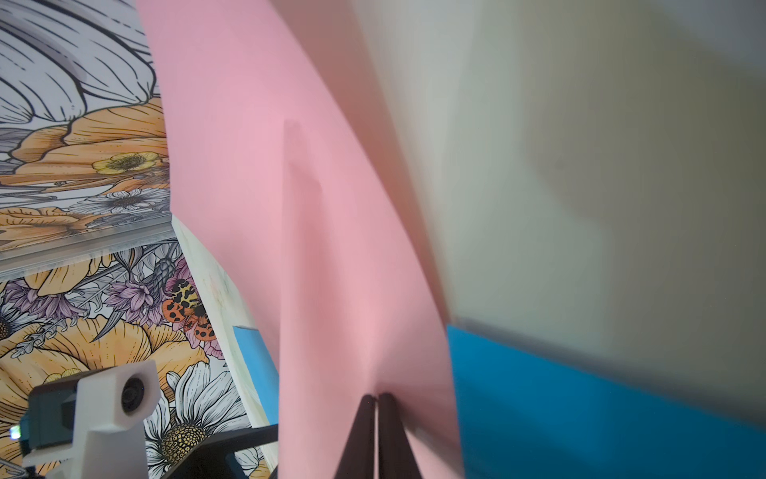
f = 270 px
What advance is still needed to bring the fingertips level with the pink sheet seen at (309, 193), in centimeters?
I'd say 2.1 cm.

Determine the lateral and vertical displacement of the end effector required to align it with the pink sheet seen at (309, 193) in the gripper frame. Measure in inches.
It's 0.9 in to the left and 2.5 in up.

